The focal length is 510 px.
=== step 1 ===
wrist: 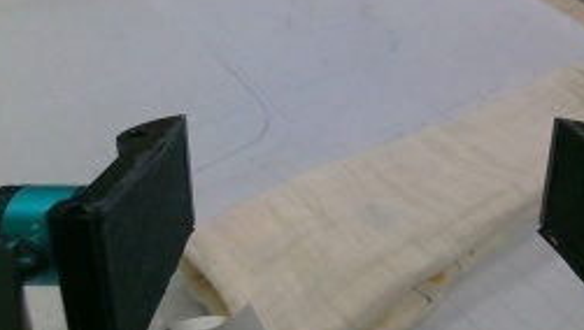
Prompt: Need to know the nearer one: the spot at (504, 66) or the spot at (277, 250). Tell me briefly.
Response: Closer: the spot at (277, 250)

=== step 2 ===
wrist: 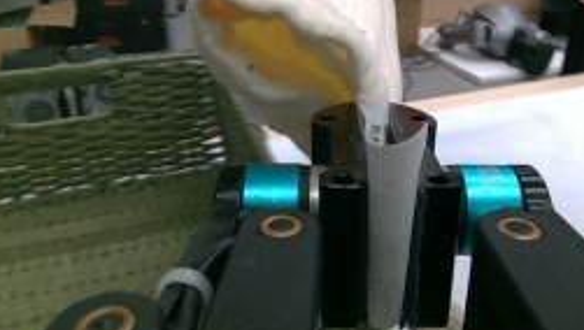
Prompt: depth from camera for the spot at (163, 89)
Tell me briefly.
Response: About 16.9 inches from the camera.

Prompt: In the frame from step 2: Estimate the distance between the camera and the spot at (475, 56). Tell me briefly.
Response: Roughly 101.9 inches from the viewpoint.

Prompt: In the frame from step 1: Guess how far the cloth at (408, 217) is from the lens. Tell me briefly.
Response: Its depth is about 8.3 inches.

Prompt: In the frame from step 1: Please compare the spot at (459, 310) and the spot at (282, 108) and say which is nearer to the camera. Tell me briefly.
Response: The nearer one is the spot at (459, 310).

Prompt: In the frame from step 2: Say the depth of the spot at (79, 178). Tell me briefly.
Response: Estimated at 17.5 inches.

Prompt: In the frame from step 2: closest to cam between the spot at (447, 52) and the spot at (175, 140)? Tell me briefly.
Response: The spot at (175, 140).

